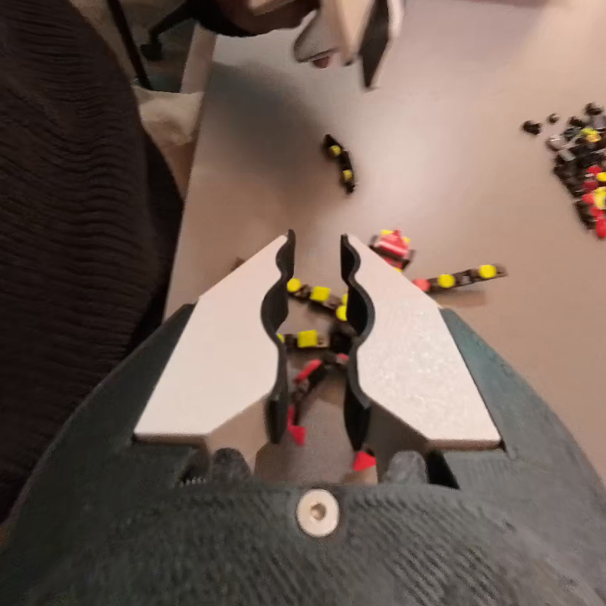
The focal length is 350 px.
Prompt: Determine the distance from the dark knitted sleeve at pixel <11, 165> to the loose leg segment at pixel <339, 162>.
Response: It comes to 17.7 centimetres.

Prompt: What depth does the camera see the surface at <28, 244> at?
Response: I'd estimate 15.0 centimetres.

Prompt: From where the camera stands, is the lego spider at pixel <340, 340> or the loose leg segment at pixel <339, 162> closer?
Response: Pretty sure it's the lego spider.

